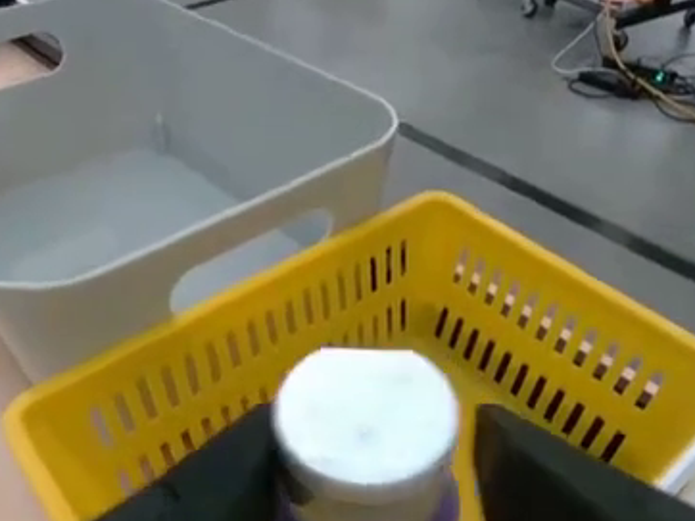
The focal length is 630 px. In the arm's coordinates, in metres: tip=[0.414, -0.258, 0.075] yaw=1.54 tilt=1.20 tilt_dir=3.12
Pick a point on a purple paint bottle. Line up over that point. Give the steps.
Purple paint bottle: at (363, 477)
Going straight down, the gripper lands at: (381, 426)
Gap right in the picture ~ -0.004 m
Gap up in the picture ~ -0.021 m
Picture right, in the arm's axes = (cos(yaw), sin(yaw)) = (cos(1.54), sin(1.54)) = (0.031, 1.000)
Picture up, in the arm's axes = (-sin(yaw), cos(yaw)) = (-1.000, 0.031)
Move = gap right * picture right + gap up * picture up = -0.004 * (0.031, 1.000) + (-0.021) * (-1.000, 0.031) = (0.021, -0.005) m
Goal = tip + move = (0.414, -0.258) + (0.021, -0.005) = (0.435, -0.263) m
Distance to move = sqrt(0.021**2 + (-0.005)**2) = 0.022 m
Already lined up (within 0.02 m)? 0.022 >= 0.02, so no
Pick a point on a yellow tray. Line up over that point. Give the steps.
Yellow tray: at (571, 385)
Going straight down, the gripper lands at: (381, 426)
Gap right in the picture ~ 0.067 m
Gap up in the picture ~ 0.063 m
Picture right, in the arm's axes = (cos(yaw), sin(yaw)) = (cos(1.54), sin(1.54)) = (0.031, 1.000)
Picture up, in the arm's axes = (-sin(yaw), cos(yaw)) = (-1.000, 0.031)
Move = gap right * picture right + gap up * picture up = 0.067 * (0.031, 1.000) + 0.063 * (-1.000, 0.031) = (-0.061, 0.069) m
Goal = tip + move = (0.414, -0.258) + (-0.061, 0.069) = (0.353, -0.189) m
Distance to move = sqrt((-0.061)**2 + 0.069**2) = 0.092 m
Already lined up (within 0.02 m)? 0.092 >= 0.02, so no
